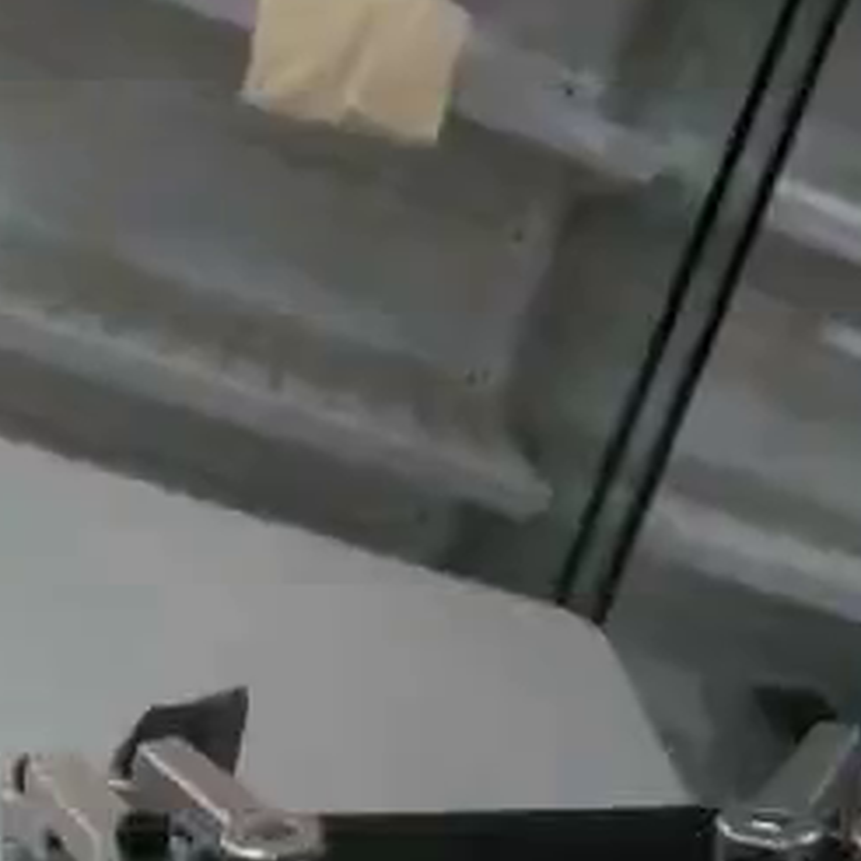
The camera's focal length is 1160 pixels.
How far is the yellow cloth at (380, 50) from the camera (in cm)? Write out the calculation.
Real span ≈ 18.9 cm
Opposite edges: (259, 17), (454, 71)
Apparent span = √((454 − 259)² + (71 − 17)²) = 202 px
Distance from the camera = focal length × real span / apparent span = 1160 × 18.9 / 202 = 108.5 cm
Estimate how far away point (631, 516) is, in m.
1.134
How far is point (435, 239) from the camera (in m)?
1.508
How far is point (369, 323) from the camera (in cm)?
153.3
